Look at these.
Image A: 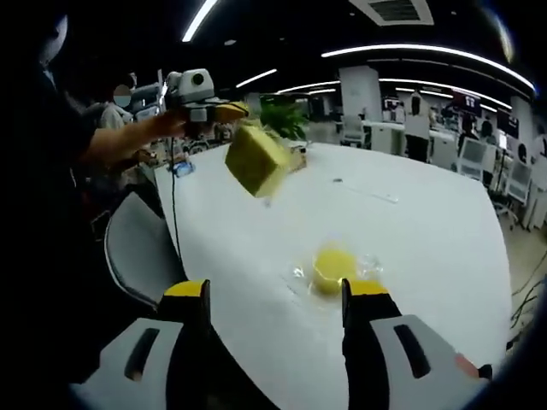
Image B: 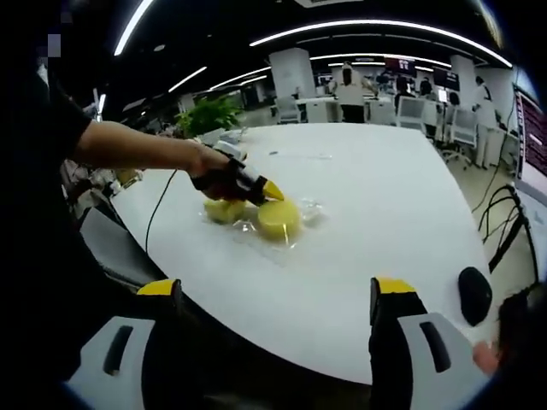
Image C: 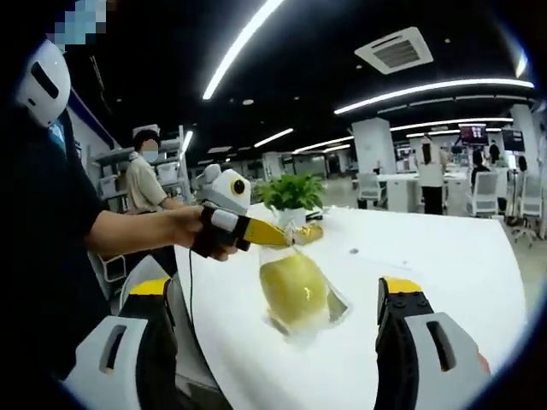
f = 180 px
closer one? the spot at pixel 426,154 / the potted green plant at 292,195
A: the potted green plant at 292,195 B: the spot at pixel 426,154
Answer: A
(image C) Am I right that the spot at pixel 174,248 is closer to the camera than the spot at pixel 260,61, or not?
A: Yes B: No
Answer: A
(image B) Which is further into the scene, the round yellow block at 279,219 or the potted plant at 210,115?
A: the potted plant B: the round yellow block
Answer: A
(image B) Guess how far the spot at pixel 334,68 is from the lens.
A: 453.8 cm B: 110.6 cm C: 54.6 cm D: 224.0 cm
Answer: A
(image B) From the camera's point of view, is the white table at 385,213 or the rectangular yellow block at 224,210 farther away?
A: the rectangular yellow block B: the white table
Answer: A
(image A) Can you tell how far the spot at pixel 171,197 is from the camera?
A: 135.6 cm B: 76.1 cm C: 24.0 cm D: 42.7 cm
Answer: B
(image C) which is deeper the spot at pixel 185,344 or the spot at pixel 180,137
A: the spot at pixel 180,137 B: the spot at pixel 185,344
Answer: A
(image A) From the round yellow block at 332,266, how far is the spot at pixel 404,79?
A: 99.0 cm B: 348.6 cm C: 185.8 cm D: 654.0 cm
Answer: D
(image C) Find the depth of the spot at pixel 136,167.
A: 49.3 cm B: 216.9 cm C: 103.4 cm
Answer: C
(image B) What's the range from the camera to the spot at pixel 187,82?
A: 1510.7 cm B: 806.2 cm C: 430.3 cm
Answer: C
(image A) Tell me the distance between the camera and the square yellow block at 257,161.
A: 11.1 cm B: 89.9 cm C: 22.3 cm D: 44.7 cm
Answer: C
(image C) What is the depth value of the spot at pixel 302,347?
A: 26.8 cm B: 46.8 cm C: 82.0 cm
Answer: A
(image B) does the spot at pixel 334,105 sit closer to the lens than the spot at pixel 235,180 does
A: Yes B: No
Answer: B
